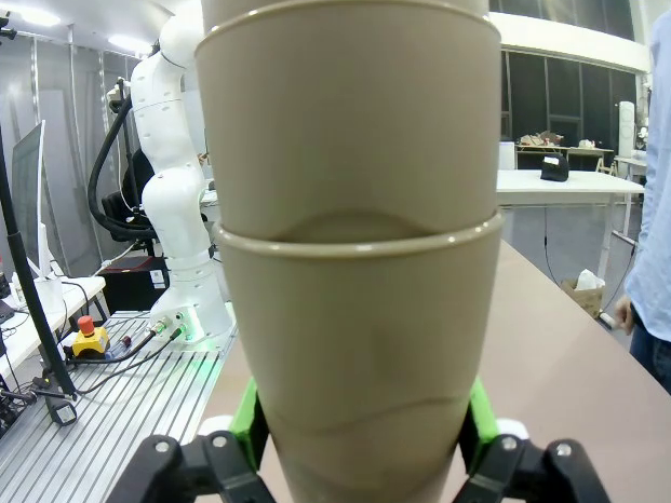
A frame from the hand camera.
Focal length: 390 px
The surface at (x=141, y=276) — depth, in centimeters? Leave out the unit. 208
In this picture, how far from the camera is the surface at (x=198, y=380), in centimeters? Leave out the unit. 73
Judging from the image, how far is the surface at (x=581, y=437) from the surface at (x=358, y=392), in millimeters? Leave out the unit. 404
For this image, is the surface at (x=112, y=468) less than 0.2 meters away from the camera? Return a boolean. False
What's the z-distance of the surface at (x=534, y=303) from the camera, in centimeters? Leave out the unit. 63
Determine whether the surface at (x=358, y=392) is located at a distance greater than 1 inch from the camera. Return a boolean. True
